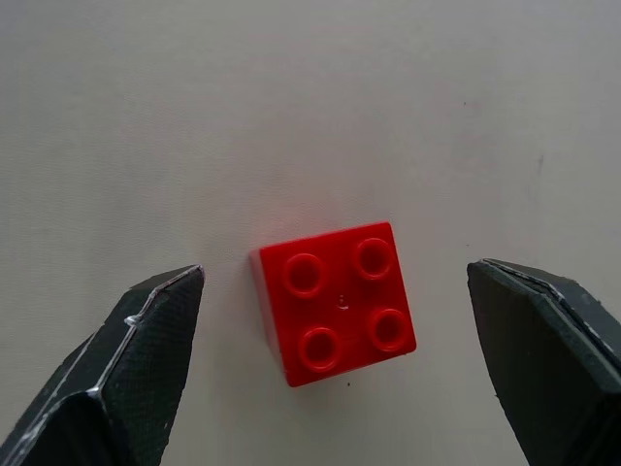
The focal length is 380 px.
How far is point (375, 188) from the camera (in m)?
0.134
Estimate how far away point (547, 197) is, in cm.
15.7
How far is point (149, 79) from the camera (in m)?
0.116
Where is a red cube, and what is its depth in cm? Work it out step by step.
Pixel: (335, 310)
Edges: (319, 236), (348, 369)
Apparent size = sqrt((348 - 319)**2 + (369 - 236)**2) = 136 px
Physical size ~ 3.5 cm
Depth = focal length * physical size / apparent size = 380 * 3.5 / 136 = 9.8 cm
